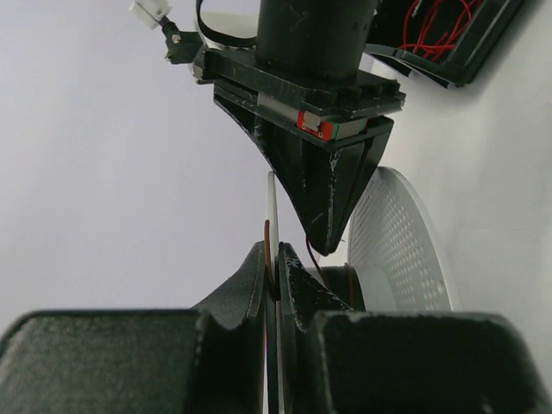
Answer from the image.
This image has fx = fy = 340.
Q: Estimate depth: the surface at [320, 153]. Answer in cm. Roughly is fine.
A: 18
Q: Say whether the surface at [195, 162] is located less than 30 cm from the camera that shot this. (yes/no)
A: No.
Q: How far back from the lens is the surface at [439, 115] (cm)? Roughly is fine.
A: 38
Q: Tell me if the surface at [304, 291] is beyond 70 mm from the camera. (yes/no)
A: Yes.
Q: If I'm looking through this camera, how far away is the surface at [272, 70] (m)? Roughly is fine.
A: 0.16
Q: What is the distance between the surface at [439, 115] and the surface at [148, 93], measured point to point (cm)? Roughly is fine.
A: 37
